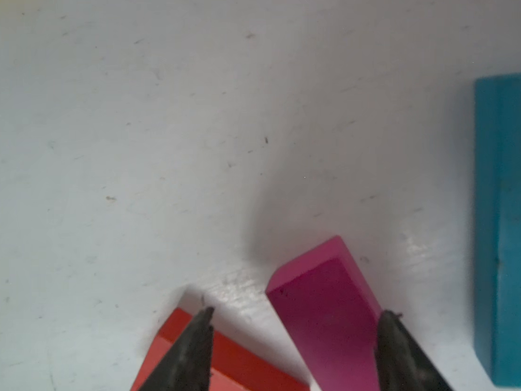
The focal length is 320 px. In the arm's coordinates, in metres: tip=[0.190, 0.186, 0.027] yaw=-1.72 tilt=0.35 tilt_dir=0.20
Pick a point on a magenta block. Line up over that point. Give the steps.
Magenta block: at (329, 318)
Where the gripper would land: (303, 327)
Error right in the picture ≈ 0.007 m
Error up in the picture ≈ 0.004 m
Picture right, in the arm's axes = (cos(yaw), sin(yaw)) = (cos(-1.72), sin(-1.72)) = (-0.149, -0.989)
Picture up, in the arm's axes = (-sin(yaw), cos(yaw)) = (0.989, -0.149)
Move = error right × picture right + error up × picture up = 0.007 × (-0.149, -0.989) + 0.004 × (0.989, -0.149) = (0.003, -0.008) m
New position = tip + move = (0.190, 0.186) + (0.003, -0.008) = (0.193, 0.178) m
Distance to move = √(0.003² + (-0.008)²) = 0.009 m
Lined up before moving (within 0.02 m)? 0.009 < 0.02, so yes
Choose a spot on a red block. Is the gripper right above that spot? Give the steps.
Red block: at (227, 370)
Where the gripper would land: (303, 327)
Error right in the picture ≈ -0.028 m
Error up in the picture ≈ -0.023 m
Picture right, in the arm's axes = (cos(yaw), sin(yaw)) = (cos(-1.72), sin(-1.72)) = (-0.149, -0.989)
Picture up, in the arm's axes = (-sin(yaw), cos(yaw)) = (0.989, -0.149)
Move = error right × picture right + error up × picture up = -0.028 × (-0.149, -0.989) + (-0.023) × (0.989, -0.149) = (-0.019, 0.031) m
New position = tip + move = (0.190, 0.186) + (-0.019, 0.031) = (0.171, 0.217) m
Distance to move = √((-0.019)² + 0.031²) = 0.036 m
Lined up (within 0.02 m)? 0.036 ≥ 0.02, so no
